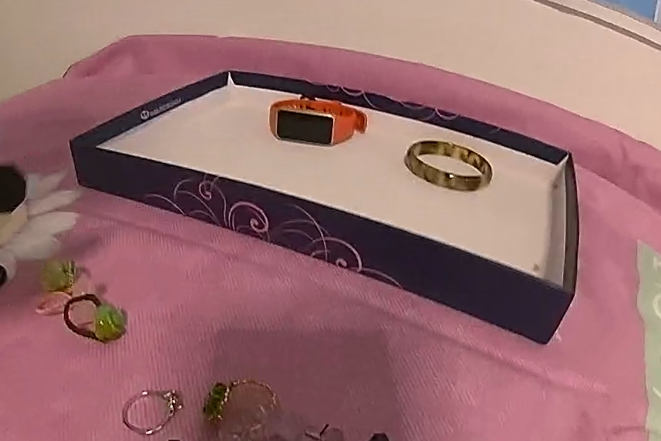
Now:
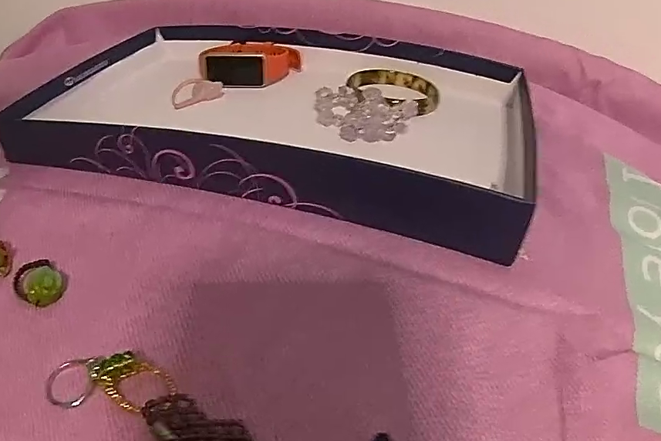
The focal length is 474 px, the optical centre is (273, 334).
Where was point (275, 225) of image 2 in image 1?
[340, 287]
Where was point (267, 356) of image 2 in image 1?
[327, 408]
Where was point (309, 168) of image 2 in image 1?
[376, 239]
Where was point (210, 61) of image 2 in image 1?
[281, 114]
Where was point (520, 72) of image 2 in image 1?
[567, 156]
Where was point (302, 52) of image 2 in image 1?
[368, 115]
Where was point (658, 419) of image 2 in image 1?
out of view
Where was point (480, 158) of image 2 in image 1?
[526, 240]
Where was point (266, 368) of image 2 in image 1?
[326, 418]
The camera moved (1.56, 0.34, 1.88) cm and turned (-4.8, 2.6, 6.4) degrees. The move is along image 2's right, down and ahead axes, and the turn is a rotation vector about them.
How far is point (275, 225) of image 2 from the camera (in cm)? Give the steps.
Same point in image 1: (340, 287)
Lens distortion: small
Corrected for the turn = (340, 287) rotated by (4.8, -2.6, -6.4) degrees = (311, 241)
Shift in x = 311 - 275 = 36 px
Pixels from centre = 311 - 273 = 38 px
Depth = (focal length * move right - pixels from centre * move ahead) / shift = (474 * 1.56 - 38 * 1.88) / 36 = (739.44 - 71.44) / 36 = 668 / 36 = 18.6 cm
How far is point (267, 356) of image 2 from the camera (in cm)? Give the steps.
Same point in image 1: (327, 408)
Lens distortion: small
Corrected for the turn = (327, 408) rotated by (4.8, -2.6, -6.4) degrees = (311, 362)
Shift in x = 311 - 267 = 44 px
Pixels from centre = 311 - 273 = 38 px
Depth = (focal length * move right - pixels from centre * move ahead) / shift = (474 * 1.56 - 38 * 1.88) / 44 = (739.44 - 71.44) / 44 = 668 / 44 = 15.2 cm
